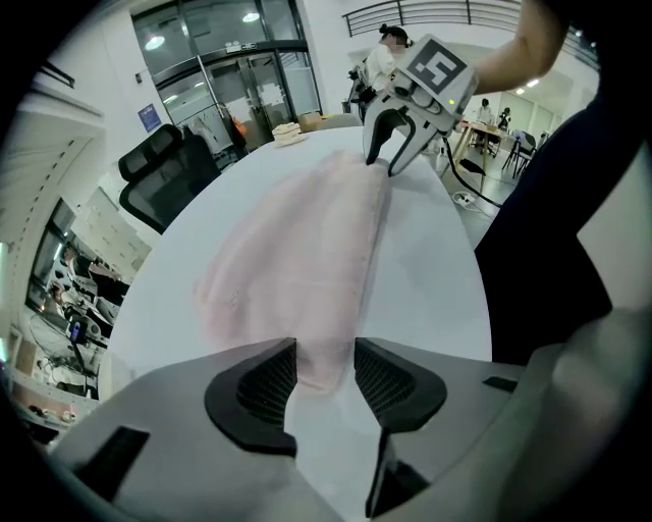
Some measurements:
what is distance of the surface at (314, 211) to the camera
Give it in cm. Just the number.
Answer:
19.9
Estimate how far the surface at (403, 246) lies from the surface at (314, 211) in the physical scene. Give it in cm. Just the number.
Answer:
12.0
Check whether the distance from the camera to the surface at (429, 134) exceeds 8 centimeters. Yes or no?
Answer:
Yes
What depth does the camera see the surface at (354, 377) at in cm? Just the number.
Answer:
9.8
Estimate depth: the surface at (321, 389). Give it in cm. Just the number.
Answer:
9.5
